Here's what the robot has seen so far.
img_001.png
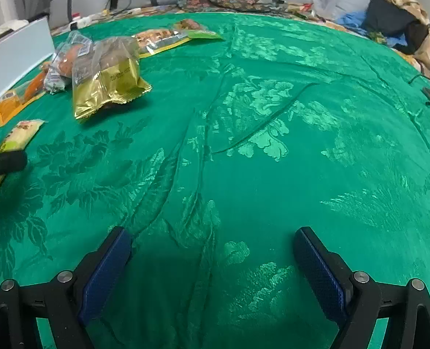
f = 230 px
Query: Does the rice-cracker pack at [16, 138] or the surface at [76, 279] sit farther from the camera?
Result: The rice-cracker pack at [16, 138].
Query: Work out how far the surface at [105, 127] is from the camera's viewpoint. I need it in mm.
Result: About 179 mm.
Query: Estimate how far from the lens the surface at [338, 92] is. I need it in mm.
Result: About 219 mm.
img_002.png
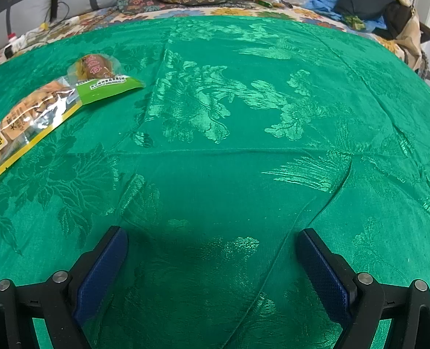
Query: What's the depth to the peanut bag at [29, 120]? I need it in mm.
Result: About 150 mm.
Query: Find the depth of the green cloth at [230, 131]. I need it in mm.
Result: About 162 mm.
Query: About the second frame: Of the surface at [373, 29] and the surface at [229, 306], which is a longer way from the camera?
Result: The surface at [373, 29].
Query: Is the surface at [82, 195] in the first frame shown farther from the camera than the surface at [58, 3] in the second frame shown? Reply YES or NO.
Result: NO.
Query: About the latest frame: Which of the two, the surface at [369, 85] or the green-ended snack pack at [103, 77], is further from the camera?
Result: The surface at [369, 85].
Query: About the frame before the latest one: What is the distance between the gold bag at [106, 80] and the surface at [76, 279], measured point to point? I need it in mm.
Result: About 160 mm.
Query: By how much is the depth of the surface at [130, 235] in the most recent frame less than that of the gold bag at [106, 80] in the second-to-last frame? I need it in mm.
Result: 49 mm.
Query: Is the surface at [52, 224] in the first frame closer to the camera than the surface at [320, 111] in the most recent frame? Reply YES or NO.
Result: YES.
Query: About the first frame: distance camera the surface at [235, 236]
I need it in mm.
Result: About 119 mm.
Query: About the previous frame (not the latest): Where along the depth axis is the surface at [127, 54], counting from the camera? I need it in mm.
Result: About 167 mm.
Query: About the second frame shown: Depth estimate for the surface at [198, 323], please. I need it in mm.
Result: About 90 mm.
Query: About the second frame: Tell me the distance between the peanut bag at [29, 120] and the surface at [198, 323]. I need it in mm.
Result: About 209 mm.
